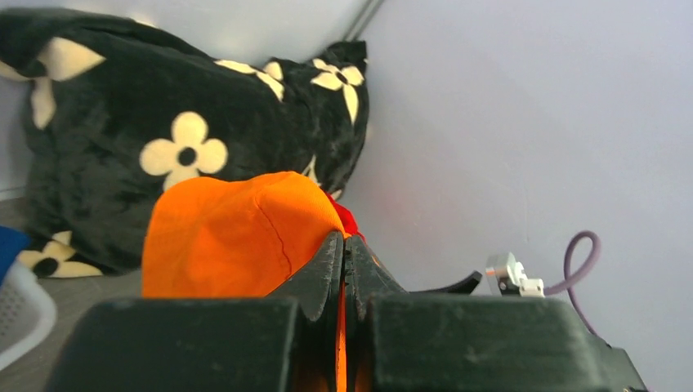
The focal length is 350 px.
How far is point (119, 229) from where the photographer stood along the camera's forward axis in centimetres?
47.6

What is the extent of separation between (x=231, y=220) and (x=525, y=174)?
2.217 ft

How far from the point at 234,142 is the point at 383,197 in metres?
0.47

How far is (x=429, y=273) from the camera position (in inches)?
34.52

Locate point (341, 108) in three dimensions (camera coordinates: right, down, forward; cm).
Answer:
(-1.0, -17.8, 69.6)

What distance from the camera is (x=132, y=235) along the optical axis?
0.49 m

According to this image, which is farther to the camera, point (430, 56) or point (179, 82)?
point (430, 56)

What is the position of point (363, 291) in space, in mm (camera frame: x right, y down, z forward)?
(4, 22, 84)

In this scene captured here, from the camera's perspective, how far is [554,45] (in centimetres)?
62.0

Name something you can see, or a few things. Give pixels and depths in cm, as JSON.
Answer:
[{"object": "orange hat", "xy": [229, 238], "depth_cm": 17.0}]

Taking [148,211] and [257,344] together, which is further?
[148,211]

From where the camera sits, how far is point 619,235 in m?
0.64

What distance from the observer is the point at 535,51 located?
2.093 ft

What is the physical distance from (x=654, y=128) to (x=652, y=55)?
0.382 ft

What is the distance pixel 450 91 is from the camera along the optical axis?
29.05 inches

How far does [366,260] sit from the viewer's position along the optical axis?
4.24 inches

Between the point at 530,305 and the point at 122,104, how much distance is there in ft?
1.58

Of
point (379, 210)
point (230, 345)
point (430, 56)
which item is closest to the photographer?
point (230, 345)
